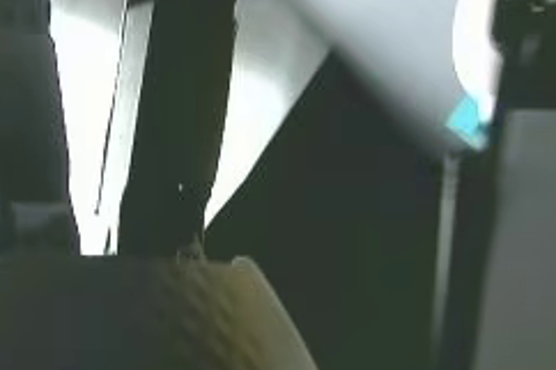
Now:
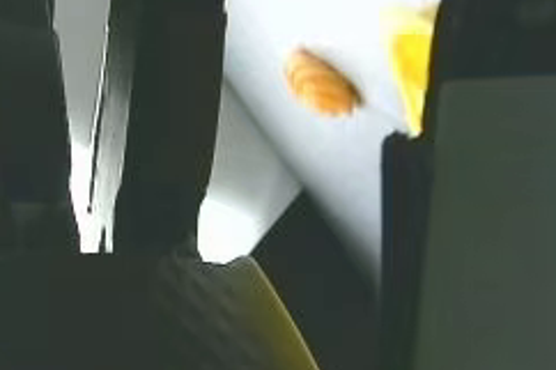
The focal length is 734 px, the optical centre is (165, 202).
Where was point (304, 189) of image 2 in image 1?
[331, 50]
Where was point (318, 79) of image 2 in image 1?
out of view
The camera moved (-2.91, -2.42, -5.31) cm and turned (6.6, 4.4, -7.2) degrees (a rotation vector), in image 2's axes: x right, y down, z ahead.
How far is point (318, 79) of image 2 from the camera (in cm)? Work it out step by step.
In image 1: out of view, so can't triangulate
Depth by eye: about 32.3 cm
